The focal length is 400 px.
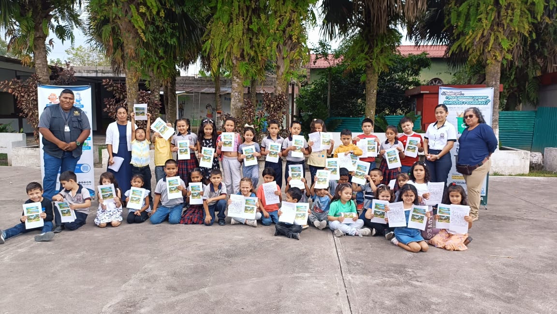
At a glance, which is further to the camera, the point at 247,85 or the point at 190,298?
the point at 247,85

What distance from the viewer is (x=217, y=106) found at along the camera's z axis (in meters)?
16.6

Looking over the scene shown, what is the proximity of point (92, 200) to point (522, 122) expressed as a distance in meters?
12.7

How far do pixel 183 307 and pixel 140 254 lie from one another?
1.39 m

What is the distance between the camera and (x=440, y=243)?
470 cm

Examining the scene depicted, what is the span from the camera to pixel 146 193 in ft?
18.5

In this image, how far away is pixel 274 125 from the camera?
6.15m

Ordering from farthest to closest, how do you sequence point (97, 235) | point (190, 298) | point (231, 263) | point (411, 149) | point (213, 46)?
point (213, 46)
point (411, 149)
point (97, 235)
point (231, 263)
point (190, 298)

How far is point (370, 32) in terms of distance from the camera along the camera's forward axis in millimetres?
10562

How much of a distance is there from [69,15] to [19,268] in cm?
916

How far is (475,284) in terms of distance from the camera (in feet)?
12.1

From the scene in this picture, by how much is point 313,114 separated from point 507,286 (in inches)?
364

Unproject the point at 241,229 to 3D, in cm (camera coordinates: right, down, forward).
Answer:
(-50, 97, 538)

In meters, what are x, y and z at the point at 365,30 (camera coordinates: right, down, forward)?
(2.31, -3.35, 10.60)

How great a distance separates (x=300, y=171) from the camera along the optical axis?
573 cm

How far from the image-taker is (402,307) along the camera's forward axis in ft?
10.6

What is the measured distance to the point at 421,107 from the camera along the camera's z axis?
39.7ft

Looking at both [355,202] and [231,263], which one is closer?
[231,263]

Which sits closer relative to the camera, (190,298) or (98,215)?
(190,298)

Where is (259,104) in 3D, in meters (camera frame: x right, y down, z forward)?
(-0.50, -1.40, 10.62)

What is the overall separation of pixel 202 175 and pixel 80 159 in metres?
2.45

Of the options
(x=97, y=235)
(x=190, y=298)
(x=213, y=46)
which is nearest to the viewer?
(x=190, y=298)

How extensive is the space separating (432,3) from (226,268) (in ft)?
36.6
